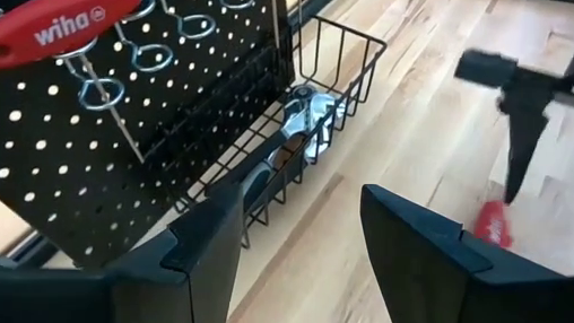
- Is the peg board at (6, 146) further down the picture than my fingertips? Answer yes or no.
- No.
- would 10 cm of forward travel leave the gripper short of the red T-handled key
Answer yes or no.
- No.
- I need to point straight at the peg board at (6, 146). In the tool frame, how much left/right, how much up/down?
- 16.8 cm to the left, 2.3 cm down.
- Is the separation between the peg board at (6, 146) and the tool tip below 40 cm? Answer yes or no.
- Yes.
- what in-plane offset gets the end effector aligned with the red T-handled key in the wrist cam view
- 11.0 cm to the left, 4.4 cm up.
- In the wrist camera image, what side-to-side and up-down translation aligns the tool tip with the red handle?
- 19.2 cm to the right, 12.9 cm down.
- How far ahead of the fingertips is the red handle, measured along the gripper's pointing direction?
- 18.8 cm.
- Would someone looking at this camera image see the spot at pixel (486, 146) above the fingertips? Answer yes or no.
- Yes.
